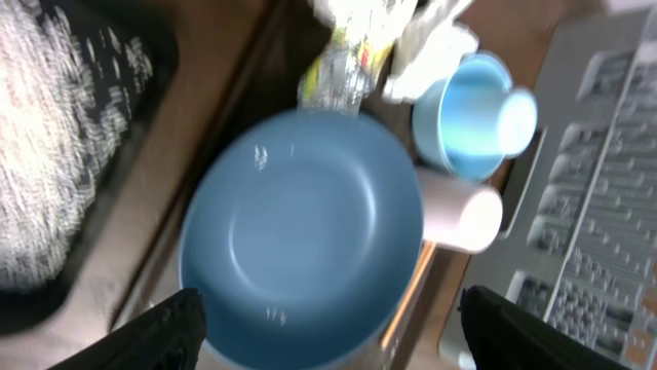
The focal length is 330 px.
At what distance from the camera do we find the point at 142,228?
0.738 feet

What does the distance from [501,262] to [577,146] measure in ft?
0.53

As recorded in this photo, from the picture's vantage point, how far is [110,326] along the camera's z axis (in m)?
0.22

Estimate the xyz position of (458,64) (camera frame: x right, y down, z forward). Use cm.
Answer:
(11.1, -10.5, 28.8)

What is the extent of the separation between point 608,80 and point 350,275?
1.238ft

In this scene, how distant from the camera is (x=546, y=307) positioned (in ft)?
1.16

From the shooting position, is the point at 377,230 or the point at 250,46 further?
the point at 377,230

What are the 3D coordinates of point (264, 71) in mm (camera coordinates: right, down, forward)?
(-51, -87, 253)

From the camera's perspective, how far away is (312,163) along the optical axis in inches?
11.06

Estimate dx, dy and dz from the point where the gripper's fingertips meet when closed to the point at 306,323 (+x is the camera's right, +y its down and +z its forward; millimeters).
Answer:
(-20, 87, 196)

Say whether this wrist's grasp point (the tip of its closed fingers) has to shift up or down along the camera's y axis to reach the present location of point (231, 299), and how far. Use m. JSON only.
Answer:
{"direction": "down", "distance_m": 0.055}

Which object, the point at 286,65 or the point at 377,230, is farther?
the point at 377,230

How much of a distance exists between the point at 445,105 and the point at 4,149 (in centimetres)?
32.3

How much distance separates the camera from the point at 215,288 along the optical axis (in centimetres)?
24.8

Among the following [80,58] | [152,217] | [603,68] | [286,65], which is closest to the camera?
[80,58]

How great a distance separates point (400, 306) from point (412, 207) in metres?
0.14

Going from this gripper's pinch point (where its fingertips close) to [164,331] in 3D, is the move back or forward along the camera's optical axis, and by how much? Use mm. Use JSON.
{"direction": "back", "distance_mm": 20}

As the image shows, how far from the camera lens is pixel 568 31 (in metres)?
0.44

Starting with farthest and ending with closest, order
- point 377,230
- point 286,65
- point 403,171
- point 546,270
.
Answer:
1. point 546,270
2. point 377,230
3. point 403,171
4. point 286,65

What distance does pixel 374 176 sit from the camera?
296 mm

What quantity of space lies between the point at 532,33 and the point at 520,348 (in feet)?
1.61

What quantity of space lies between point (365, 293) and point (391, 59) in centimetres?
21.9

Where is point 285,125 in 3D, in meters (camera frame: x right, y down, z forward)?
(-0.032, -0.042, 0.235)

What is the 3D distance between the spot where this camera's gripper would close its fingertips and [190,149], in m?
0.18

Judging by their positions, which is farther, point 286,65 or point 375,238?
point 375,238

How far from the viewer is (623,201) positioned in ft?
1.72

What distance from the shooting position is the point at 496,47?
0.40 meters
